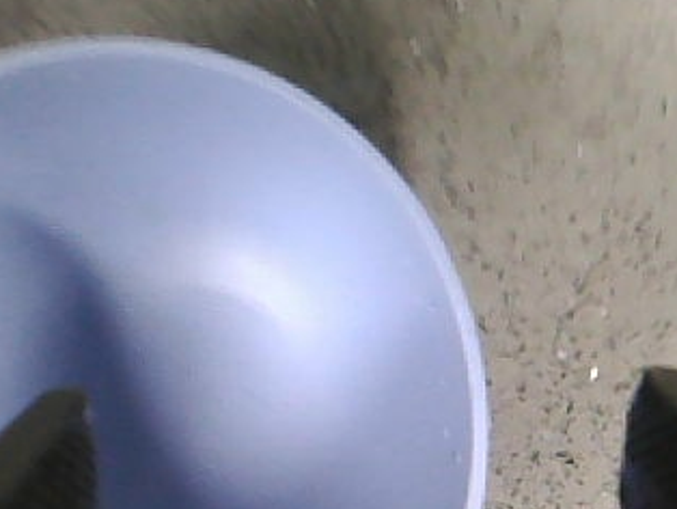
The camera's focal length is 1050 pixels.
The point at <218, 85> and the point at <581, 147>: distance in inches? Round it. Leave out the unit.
4
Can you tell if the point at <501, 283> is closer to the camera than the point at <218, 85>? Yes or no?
no
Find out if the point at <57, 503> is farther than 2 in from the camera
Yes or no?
yes
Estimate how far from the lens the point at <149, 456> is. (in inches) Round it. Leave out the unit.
10
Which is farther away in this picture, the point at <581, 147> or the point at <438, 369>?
point at <581, 147>
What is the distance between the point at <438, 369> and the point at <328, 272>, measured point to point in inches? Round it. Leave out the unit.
2
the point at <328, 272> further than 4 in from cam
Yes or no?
yes
